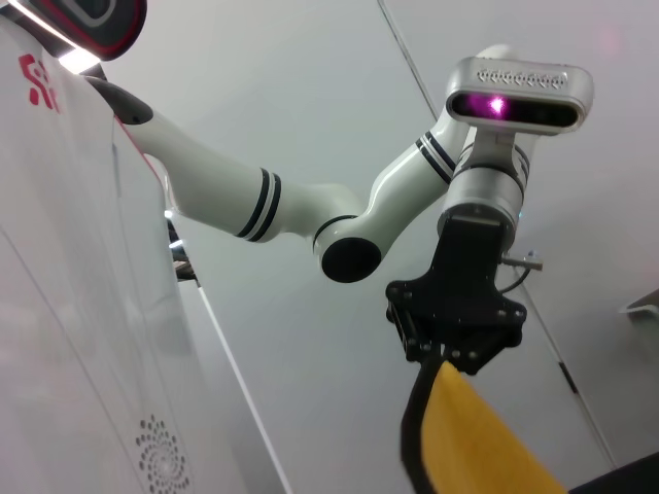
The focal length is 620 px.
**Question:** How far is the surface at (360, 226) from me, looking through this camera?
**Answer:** Approximately 24.1 in

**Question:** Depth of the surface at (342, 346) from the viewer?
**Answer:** Approximately 33.5 in

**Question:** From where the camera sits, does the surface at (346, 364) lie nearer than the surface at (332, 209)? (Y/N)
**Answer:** N

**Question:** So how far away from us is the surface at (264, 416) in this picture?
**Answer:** Approximately 34.5 in

